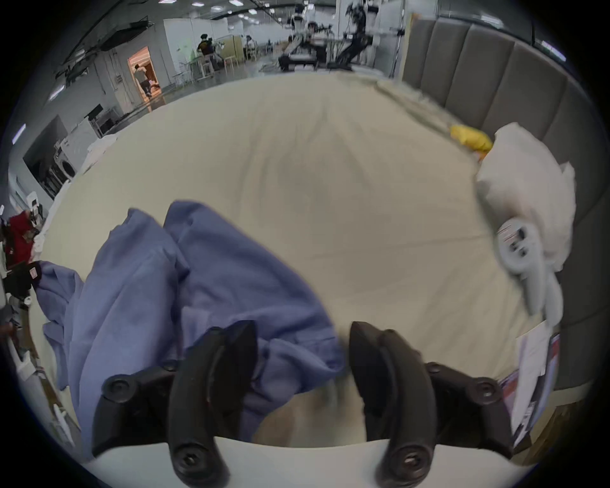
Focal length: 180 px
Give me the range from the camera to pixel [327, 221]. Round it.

0.15 m

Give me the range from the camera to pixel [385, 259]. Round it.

0.13 m

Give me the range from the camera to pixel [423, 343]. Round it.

0.10 m

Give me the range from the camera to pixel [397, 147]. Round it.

0.21 m

